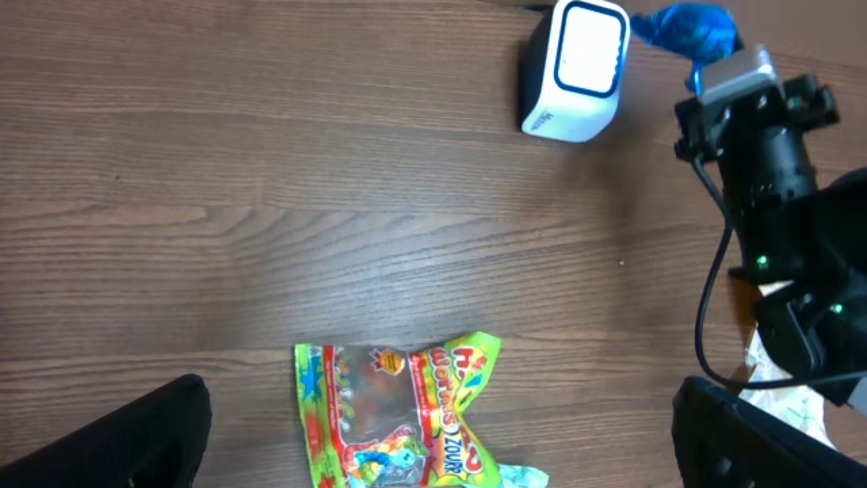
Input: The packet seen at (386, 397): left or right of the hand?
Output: Left
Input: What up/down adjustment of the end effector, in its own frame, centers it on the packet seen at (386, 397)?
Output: 197 millimeters down
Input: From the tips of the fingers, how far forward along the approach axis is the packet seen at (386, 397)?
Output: Approximately 196 millimeters
